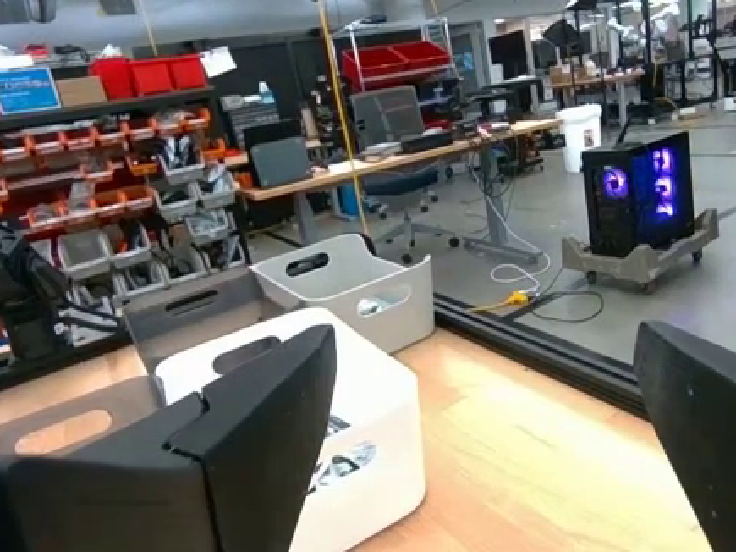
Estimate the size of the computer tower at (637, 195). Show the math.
Actual span ≈ 53.3 cm
Opposite edges: (587, 201), (691, 190)
Span in the image = √((691 - 587)² + (201 - 190)²) = 105 px
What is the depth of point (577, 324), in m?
2.244
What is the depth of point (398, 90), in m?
3.093
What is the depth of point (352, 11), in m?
4.511
